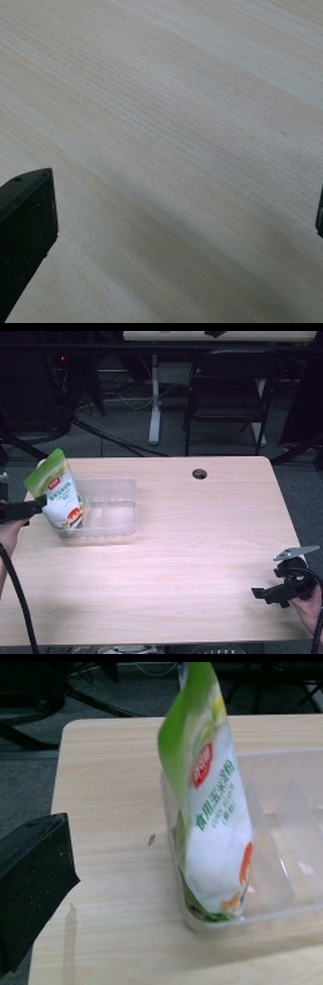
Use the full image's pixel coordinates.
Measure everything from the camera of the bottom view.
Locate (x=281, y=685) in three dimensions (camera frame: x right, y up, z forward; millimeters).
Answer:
(684, 786, 1589)

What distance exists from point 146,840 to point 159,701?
138.4 cm

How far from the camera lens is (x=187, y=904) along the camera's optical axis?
22.9 centimetres

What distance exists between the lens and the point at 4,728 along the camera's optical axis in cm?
124.4

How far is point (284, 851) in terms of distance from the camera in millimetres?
317

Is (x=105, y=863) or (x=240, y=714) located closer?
(x=105, y=863)

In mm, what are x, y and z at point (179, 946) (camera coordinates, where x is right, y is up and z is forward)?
(17, -111, 263)

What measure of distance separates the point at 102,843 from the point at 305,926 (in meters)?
0.226

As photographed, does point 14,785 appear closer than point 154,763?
No

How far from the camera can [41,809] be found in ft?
3.796

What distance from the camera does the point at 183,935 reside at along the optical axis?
0.269 m

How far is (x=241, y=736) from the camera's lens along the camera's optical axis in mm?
429

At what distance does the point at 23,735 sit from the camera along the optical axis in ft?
4.199

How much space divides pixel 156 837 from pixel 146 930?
10.2 cm

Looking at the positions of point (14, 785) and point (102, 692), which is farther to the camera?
point (102, 692)

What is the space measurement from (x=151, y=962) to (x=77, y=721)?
1.147 feet

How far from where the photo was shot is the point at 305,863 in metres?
0.290
